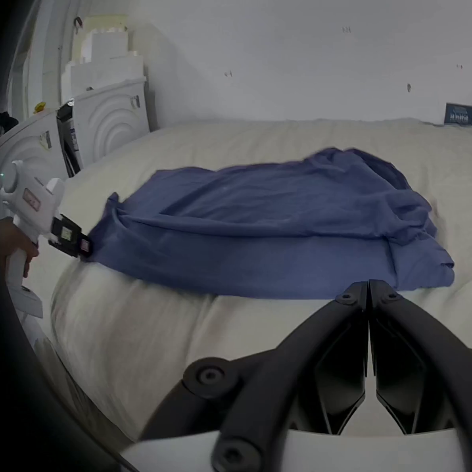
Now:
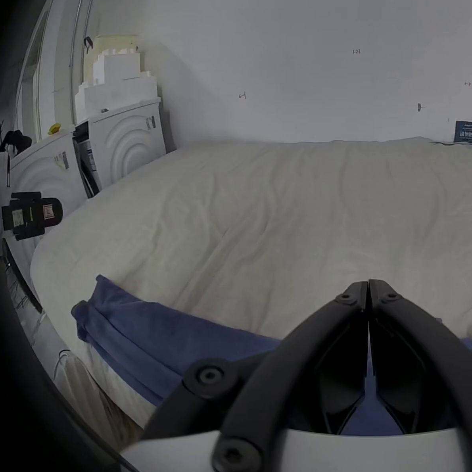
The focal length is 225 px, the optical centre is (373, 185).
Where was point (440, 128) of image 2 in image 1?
[430, 109]
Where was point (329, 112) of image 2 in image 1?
[316, 91]
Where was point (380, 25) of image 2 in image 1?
[371, 4]
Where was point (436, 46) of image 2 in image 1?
[428, 27]
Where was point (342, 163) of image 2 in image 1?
[327, 138]
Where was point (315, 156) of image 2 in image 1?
[299, 132]
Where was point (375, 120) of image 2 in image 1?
[363, 100]
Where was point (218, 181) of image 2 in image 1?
[197, 155]
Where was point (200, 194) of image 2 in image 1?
[177, 168]
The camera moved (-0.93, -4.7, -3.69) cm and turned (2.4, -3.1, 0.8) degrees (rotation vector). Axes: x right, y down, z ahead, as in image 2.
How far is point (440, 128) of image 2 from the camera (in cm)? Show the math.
In image 1: (430, 109)
Lens distortion: small
Without the rotation = (430, 109) rotated by (-2.4, 3.1, -0.8) degrees = (441, 117)
Shift in y = 117 - 128 = -11 px
Pixels from centre = 117 - 185 = -68 px
Depth = (focal length * move down - pixels from centre * move ahead) / shift = (225 * (-4.7) - (-68) * (-3.69)) / (-11) = (-1057.5 - 250.92) / (-11) = -1308.42 / (-11) = 118.9 cm
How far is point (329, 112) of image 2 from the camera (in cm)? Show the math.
In image 1: (316, 91)
Lens distortion: too large to triangulate
Depth ≈ 113.5 cm
